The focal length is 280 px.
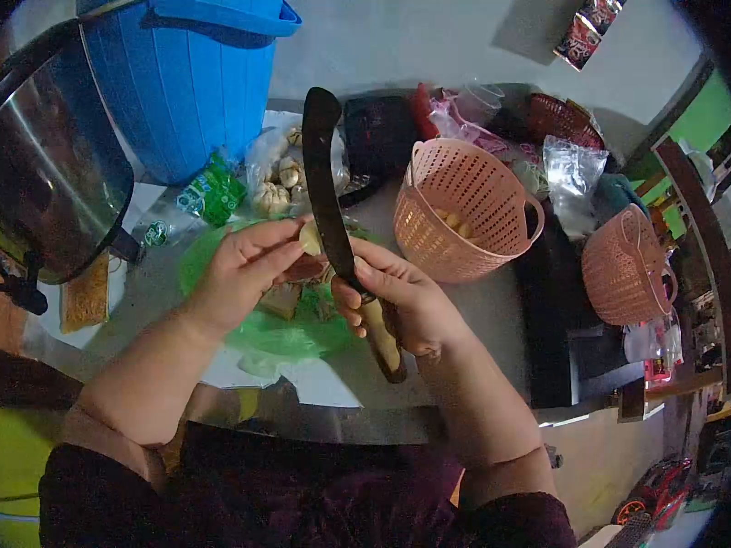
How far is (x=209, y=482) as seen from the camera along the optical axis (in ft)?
0.702

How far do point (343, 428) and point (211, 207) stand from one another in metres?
0.326

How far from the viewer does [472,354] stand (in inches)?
9.72

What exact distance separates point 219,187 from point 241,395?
0.885 feet

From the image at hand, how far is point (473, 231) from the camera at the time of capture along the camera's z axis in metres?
0.433

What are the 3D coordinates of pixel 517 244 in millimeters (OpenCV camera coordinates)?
(206, -41, 338)

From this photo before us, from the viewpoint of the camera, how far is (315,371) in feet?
0.997

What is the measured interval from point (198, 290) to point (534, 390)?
0.452 m

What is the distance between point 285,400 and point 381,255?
0.625ft

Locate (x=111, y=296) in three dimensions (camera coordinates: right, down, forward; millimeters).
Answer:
(-347, 26, 268)

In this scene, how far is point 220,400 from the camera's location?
26.9 cm

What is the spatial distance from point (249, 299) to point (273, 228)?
61mm

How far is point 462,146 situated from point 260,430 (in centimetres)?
44.1

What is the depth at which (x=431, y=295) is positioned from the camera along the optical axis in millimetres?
235

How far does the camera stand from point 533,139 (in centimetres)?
39.5

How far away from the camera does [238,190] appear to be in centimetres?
34.5

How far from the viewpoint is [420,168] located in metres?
0.379

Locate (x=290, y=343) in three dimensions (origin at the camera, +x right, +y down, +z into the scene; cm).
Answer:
(-7.6, 7.2, 27.6)
